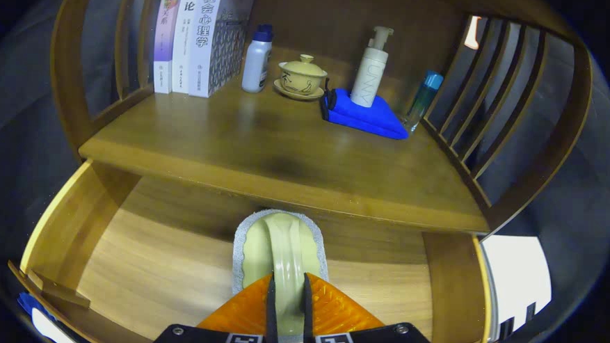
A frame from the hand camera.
Estimate the distance from the camera to the drawer at <151, 261>.
(A) 21 centimeters
(B) 10 centimeters
A
Estimate the distance from the camera to the countertop at <283, 156>.
(A) 24 centimeters
(B) 4 centimeters
(C) 8 centimeters
(D) 14 centimeters
A
Estimate the distance from the camera to the pale brush handle at <287, 254>.
(A) 14 centimeters
(B) 26 centimeters
A
